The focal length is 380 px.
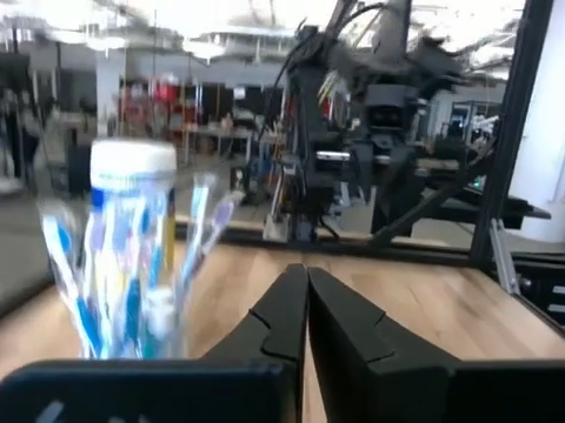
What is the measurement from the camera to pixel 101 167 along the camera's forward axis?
11.09 inches

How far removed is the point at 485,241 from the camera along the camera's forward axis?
73.6 cm

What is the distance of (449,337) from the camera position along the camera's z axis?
47.3cm

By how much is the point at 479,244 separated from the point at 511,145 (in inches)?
7.57

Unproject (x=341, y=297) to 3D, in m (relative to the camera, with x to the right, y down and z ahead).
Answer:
(0.013, 0.019, 0.084)

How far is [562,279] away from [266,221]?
2.014ft

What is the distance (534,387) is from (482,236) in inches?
31.09

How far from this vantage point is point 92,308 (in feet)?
0.93

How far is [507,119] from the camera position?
0.69 metres

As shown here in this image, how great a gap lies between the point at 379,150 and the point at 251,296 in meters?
0.26

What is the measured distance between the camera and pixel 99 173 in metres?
0.28

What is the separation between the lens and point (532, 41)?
0.64m

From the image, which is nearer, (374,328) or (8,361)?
(374,328)

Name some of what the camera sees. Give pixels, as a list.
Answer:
- station (132, 293)

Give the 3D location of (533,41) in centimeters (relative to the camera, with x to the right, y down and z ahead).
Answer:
(41.4, -28.0, 63.7)

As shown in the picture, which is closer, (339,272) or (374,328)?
(374,328)

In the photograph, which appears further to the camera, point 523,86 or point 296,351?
point 523,86

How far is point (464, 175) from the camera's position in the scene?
2.438 ft
